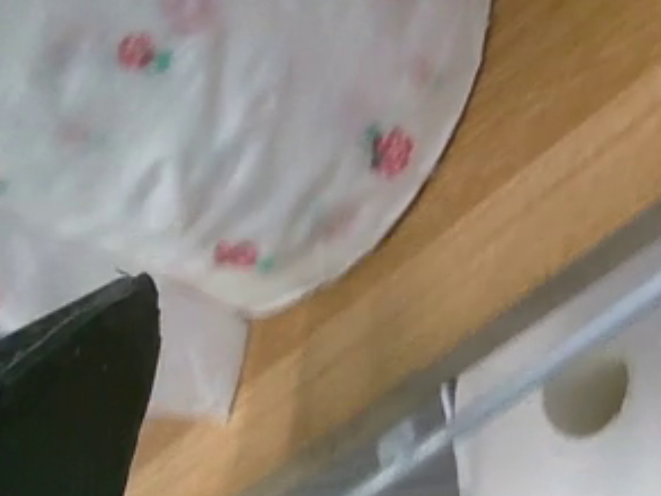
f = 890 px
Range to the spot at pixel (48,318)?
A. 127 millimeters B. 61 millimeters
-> A
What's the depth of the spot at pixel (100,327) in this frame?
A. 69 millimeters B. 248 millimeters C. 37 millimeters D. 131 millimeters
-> D
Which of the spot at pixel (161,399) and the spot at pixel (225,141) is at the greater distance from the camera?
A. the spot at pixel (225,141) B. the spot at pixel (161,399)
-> B
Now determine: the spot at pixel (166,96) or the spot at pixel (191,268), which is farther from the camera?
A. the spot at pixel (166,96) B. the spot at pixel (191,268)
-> B
